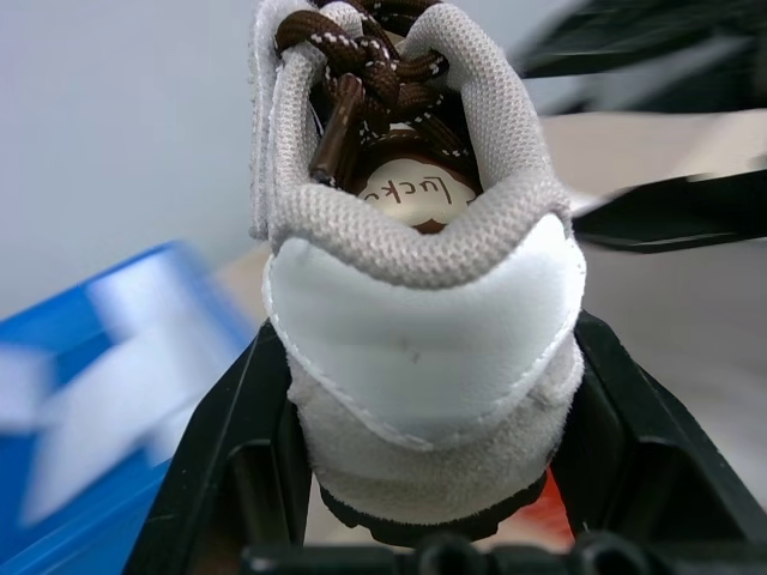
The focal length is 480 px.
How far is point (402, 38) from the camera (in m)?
0.087
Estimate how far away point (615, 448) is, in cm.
6.1
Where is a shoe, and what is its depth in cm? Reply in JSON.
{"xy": [424, 274], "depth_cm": 5.4}
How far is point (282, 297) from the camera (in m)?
0.062
